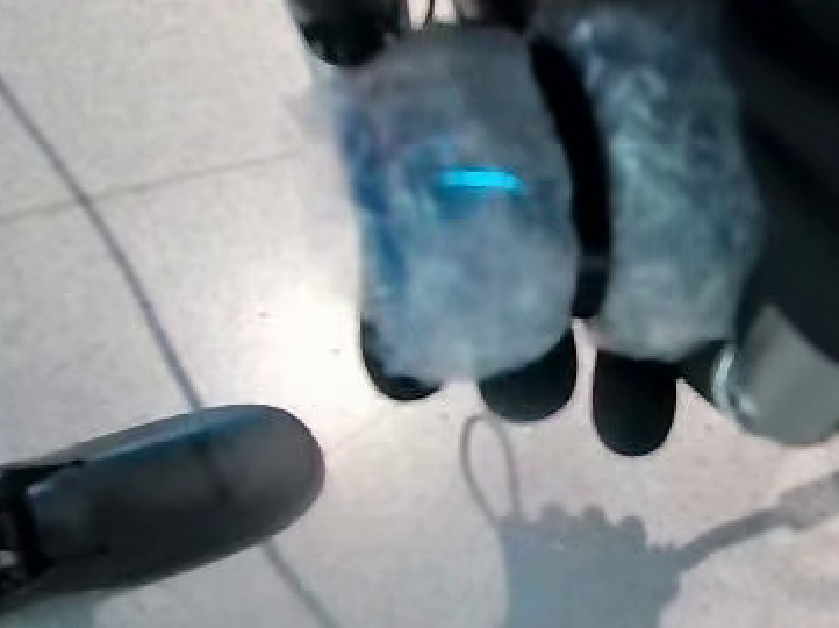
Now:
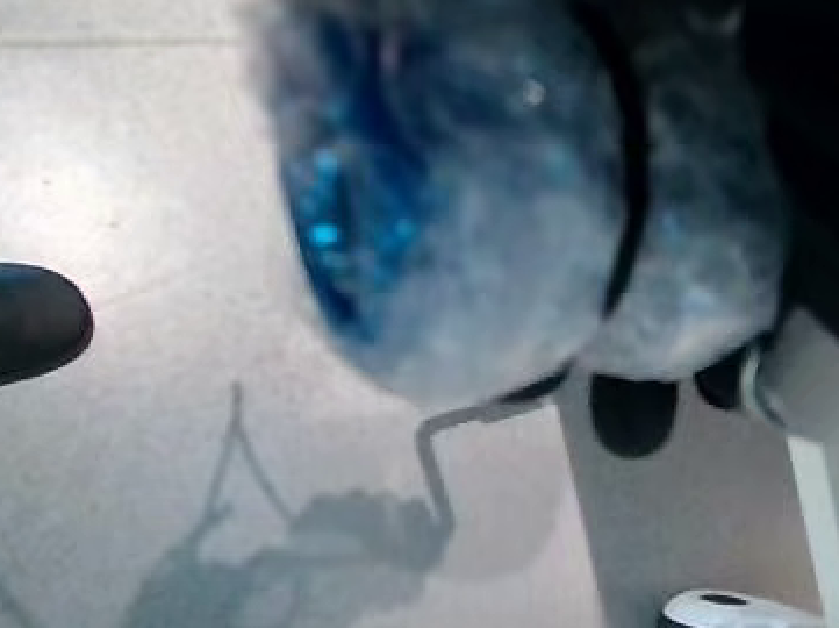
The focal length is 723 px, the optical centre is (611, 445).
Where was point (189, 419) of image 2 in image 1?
[437, 579]
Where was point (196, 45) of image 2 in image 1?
hidden
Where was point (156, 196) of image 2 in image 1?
hidden
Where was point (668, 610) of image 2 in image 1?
out of view
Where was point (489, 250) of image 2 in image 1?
moved
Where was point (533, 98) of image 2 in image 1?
moved
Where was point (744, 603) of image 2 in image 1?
out of view
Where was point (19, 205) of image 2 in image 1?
[237, 347]
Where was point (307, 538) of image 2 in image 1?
out of view
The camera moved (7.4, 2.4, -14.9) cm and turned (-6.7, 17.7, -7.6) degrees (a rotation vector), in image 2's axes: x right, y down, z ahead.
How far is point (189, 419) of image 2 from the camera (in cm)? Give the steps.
Match in image 1: (437, 579)
Lens distortion: small
Without the rotation = (437, 579) rotated by (6.7, -17.7, 7.6) degrees = (164, 462)
Disparity in y = 462 - 419 = 43 px
Pixels from centre = 462 - 445 = 17 px
Depth = (focal length · move down - pixels from centre · move ahead) / disparity = (723 · 2.4 - 17 · (-14.9)) / 43 = (1735.2 - (-253.3)) / 43 = 1988.5 / 43 = 46.2 cm
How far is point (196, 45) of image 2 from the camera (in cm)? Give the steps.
Match in image 1: hidden, so can't triangulate
Depth ≈ 48.0 cm
